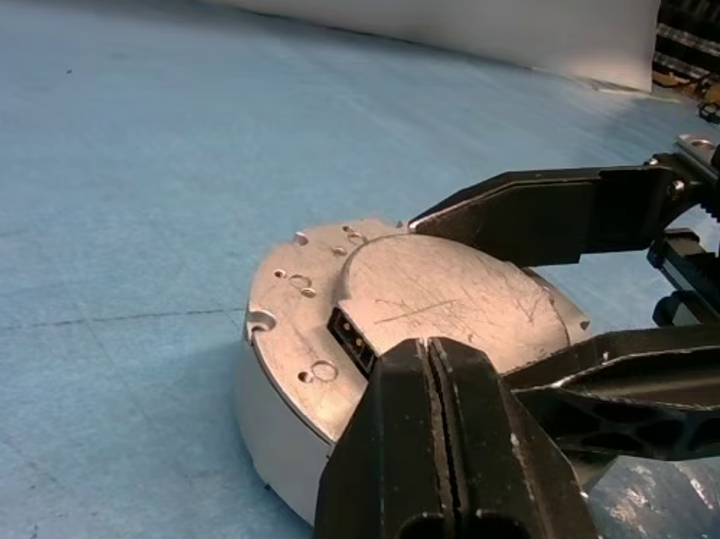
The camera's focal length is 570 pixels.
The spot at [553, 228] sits 6.2 inches from the camera.
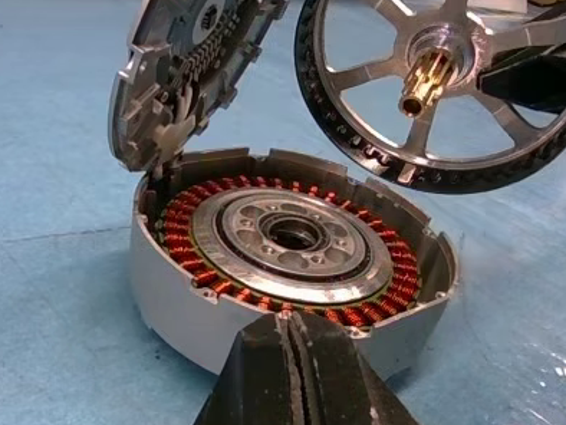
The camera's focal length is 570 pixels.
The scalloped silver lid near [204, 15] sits 6.1 inches from the camera.
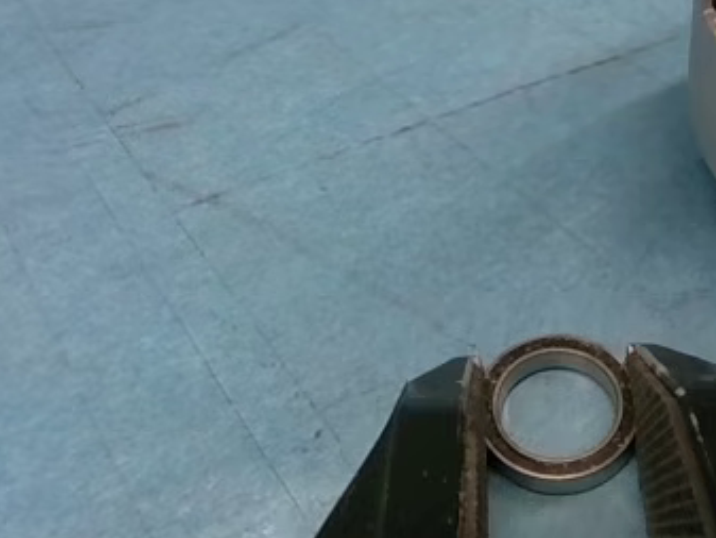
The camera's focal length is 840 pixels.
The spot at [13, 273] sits 5.7 inches from the camera.
